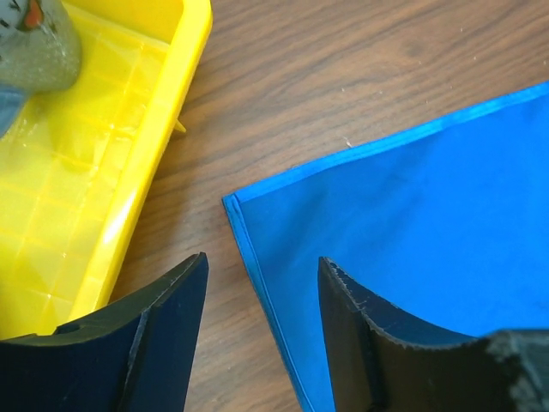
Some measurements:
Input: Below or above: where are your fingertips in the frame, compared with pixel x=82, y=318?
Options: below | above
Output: above
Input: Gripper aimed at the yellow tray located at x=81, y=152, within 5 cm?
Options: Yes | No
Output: No
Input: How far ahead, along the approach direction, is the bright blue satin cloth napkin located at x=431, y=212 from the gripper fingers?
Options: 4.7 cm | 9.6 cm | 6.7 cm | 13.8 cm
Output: 6.7 cm
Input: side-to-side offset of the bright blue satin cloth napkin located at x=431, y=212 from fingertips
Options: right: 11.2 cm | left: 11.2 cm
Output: right: 11.2 cm
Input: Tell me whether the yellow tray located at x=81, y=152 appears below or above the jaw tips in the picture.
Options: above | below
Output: above
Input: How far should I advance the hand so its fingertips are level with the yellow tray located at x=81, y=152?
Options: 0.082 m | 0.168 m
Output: 0.082 m
